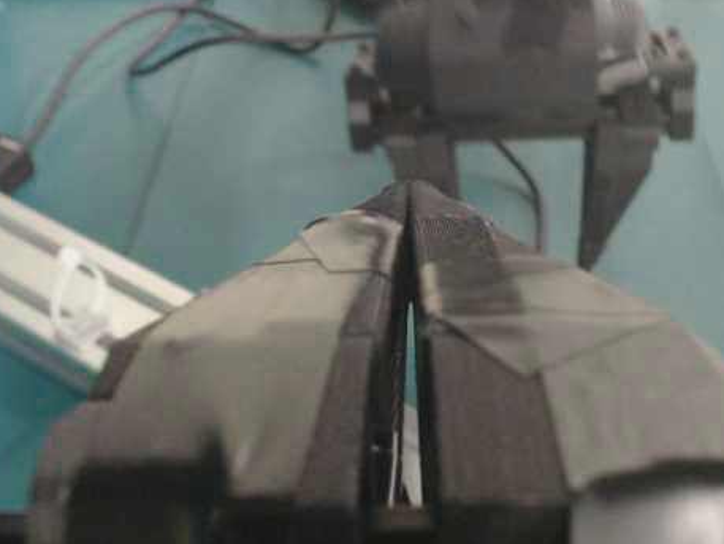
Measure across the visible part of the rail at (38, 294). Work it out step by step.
True span ≈ 6.7 cm
Endpoints: (10, 348), (72, 230)
Apparent span = √((72 − 10)² + (348 − 230)²) = 133 px
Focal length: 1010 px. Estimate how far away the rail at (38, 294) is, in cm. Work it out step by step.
Distance from the camera = focal length × true span / apparent span = 1010 × 6.7 / 133 = 50.9 cm
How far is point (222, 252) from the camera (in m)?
0.550
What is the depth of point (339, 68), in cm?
68.9
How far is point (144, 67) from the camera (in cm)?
68.9
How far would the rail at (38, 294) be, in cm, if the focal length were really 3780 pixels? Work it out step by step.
Distance from the camera = focal length × true span / apparent span = 3780 × 6.7 / 133 = 190.4 cm
